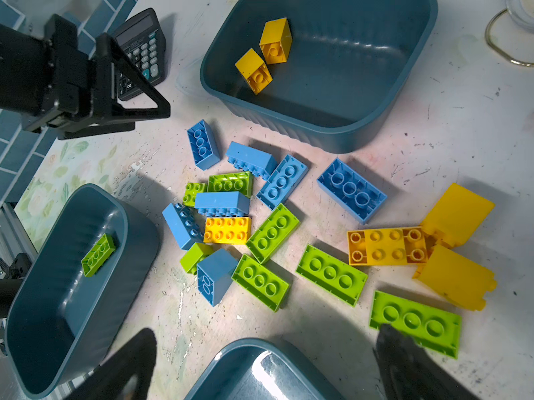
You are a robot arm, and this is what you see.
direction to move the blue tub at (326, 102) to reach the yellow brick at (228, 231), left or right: left
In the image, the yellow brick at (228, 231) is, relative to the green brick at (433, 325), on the left.
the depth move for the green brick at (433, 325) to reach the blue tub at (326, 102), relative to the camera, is farther
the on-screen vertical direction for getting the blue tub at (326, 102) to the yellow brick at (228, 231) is down
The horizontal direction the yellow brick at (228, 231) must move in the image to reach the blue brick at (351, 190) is right.
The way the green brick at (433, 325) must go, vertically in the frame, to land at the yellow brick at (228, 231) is up.
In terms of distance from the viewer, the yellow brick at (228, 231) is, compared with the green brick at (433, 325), farther.
